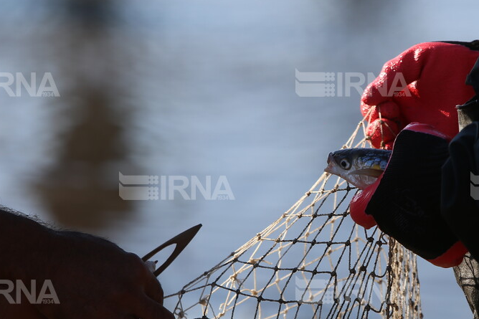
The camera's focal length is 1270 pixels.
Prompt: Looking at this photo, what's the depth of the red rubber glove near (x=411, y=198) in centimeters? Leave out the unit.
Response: 98

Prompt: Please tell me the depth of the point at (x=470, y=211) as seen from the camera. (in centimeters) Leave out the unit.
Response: 94

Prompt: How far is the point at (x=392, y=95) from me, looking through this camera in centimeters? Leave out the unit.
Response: 125

